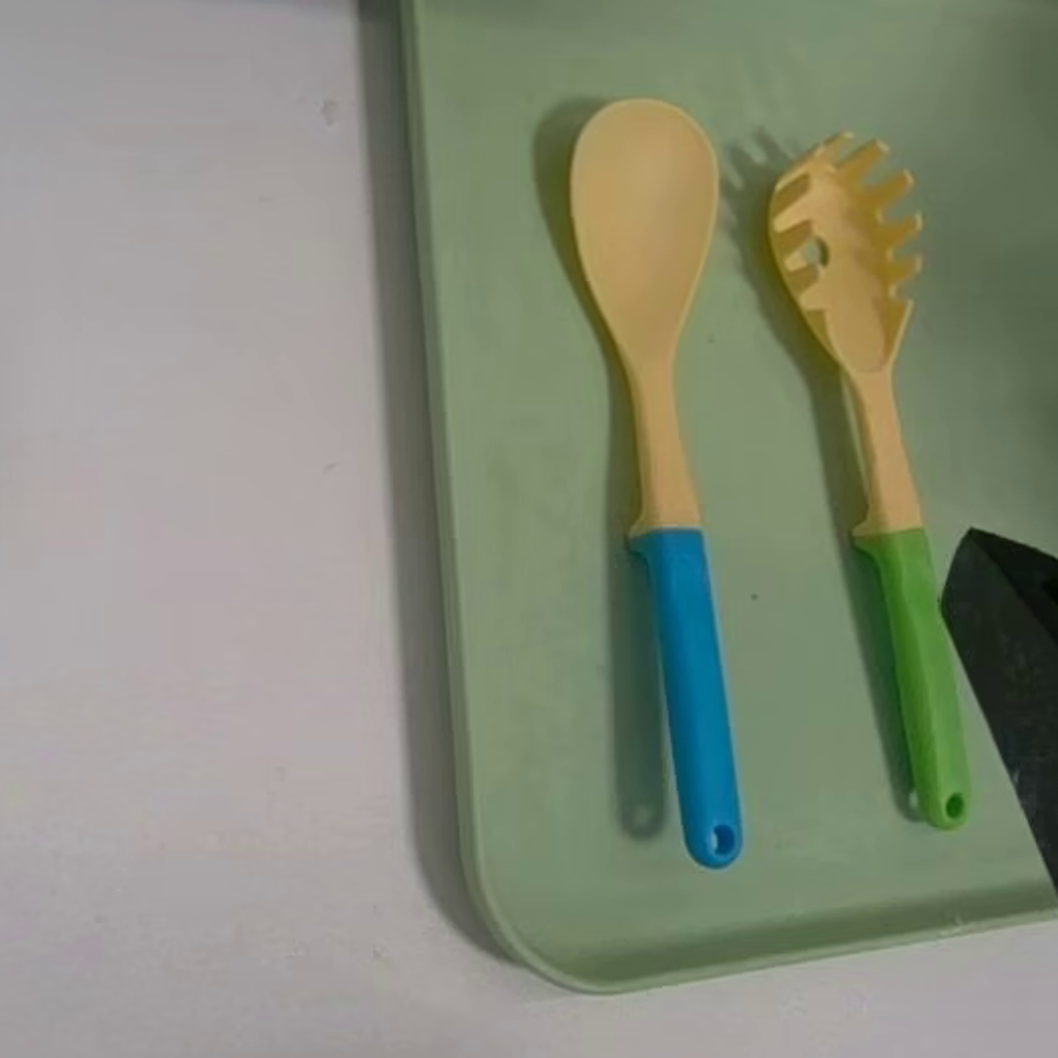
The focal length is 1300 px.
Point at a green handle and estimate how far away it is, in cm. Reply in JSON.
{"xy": [900, 551], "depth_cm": 32.2}
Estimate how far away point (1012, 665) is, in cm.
11.0
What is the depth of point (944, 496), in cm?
34.5
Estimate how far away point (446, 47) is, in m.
0.304
